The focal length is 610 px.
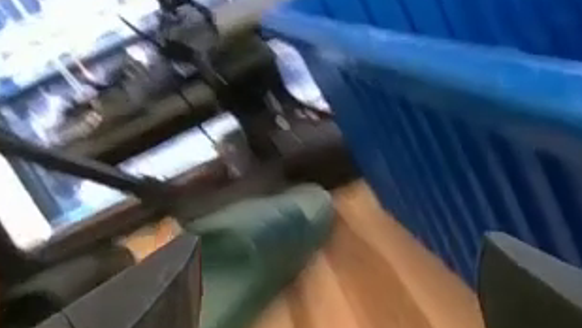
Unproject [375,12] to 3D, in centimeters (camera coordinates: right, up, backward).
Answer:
(7.5, 13.5, -54.1)

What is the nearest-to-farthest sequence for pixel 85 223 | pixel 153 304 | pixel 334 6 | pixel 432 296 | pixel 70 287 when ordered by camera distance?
pixel 153 304 → pixel 432 296 → pixel 334 6 → pixel 70 287 → pixel 85 223

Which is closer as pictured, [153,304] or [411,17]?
[153,304]

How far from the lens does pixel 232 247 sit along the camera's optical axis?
0.503m

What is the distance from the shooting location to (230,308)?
1.525ft

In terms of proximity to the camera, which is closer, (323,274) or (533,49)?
(323,274)

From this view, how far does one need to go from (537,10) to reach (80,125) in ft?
2.928

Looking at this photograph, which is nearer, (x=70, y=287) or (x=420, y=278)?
(x=420, y=278)

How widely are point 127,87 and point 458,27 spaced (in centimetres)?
88.5

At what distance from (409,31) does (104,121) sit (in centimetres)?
73.9

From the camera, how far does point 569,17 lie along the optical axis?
1.916ft

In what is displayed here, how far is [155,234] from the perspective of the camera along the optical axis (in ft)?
2.388

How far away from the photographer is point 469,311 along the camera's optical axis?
0.389 meters

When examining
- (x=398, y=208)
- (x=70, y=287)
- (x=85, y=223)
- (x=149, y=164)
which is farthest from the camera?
(x=149, y=164)

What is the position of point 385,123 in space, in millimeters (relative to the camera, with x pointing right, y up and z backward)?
(54, 23, -354)

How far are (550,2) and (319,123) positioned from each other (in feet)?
0.867

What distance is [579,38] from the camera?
59.2 cm

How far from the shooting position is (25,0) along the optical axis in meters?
3.433

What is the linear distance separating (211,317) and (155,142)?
64.5 cm

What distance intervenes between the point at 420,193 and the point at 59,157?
0.504 m

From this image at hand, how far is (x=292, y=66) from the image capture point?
0.747m

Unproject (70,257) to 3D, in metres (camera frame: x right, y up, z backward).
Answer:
(-0.275, -0.116, -0.762)

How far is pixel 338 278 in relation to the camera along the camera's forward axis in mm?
485
